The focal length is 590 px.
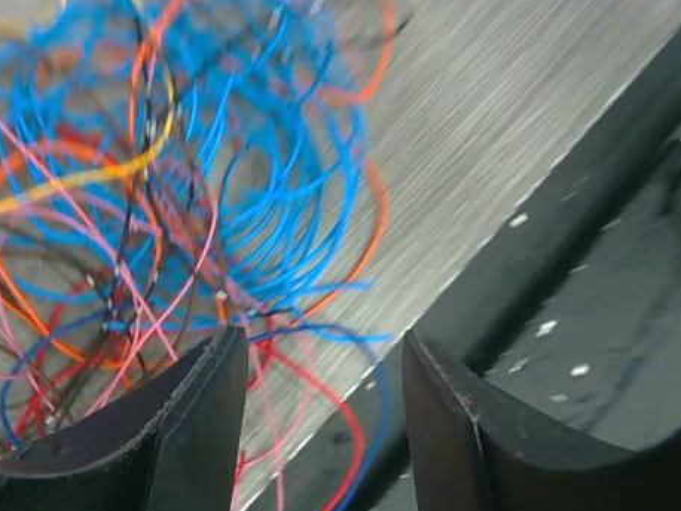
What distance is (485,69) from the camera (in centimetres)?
27.5

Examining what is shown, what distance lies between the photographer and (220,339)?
0.437ft

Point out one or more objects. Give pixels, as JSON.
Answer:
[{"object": "strands", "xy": [156, 138]}]

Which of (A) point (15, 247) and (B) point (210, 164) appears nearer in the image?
(A) point (15, 247)

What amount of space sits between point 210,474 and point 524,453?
0.197 feet

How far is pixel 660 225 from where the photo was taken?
301 mm

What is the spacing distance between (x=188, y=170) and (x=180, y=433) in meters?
0.159

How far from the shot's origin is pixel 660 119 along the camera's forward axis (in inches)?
12.96

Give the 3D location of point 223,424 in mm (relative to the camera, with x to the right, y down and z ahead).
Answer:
(-24, 35, 118)

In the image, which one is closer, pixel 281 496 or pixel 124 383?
pixel 124 383

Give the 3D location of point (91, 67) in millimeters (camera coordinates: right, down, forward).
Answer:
(-94, -71, 220)

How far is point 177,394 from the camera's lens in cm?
9.7

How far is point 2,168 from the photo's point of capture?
0.208 m

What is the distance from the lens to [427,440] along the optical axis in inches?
4.35

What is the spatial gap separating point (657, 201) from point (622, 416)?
11.2 centimetres

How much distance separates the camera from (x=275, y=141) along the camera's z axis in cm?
24.1

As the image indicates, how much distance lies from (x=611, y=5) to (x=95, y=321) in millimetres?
287

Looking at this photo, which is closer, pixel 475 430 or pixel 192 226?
pixel 475 430
